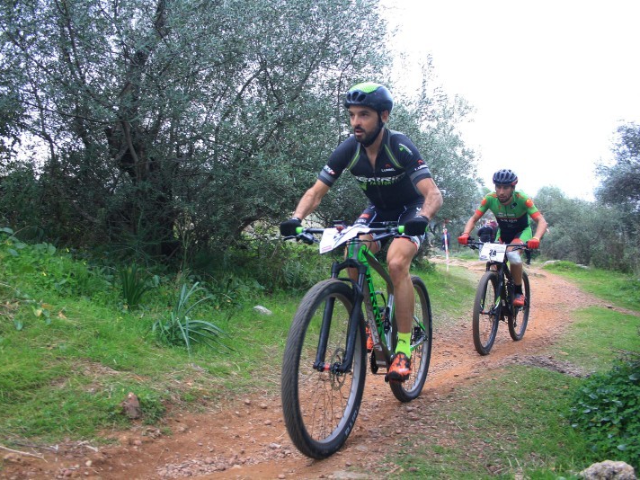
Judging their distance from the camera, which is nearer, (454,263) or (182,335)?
(182,335)

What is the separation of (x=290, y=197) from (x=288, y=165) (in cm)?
81

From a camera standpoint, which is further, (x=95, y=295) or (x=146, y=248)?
(x=146, y=248)

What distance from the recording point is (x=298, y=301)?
809 cm

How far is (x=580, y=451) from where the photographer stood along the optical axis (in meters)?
3.64

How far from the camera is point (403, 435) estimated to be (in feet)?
13.0

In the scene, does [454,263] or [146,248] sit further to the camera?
[454,263]

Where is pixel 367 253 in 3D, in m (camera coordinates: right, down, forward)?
(0.35, 0.10, 4.08)

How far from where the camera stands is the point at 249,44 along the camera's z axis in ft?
23.6

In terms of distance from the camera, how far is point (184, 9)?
6312 millimetres

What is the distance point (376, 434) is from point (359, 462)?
58 centimetres

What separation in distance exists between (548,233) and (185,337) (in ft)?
96.6

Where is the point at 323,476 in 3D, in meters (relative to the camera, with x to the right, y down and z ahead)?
(0.02, 1.42, 3.27)

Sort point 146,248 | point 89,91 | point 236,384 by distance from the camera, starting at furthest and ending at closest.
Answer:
point 146,248
point 89,91
point 236,384

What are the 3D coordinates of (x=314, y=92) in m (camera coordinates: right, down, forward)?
(-0.09, -2.23, 8.23)

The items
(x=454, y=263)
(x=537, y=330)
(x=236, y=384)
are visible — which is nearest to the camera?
(x=236, y=384)

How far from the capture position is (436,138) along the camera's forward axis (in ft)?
43.0

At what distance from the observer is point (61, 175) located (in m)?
6.91

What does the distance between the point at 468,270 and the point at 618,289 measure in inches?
227

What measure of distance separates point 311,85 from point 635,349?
18.4 feet

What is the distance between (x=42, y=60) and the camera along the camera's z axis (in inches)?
246

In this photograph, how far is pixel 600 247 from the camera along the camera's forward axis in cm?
2448

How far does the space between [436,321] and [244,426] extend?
5.99 metres
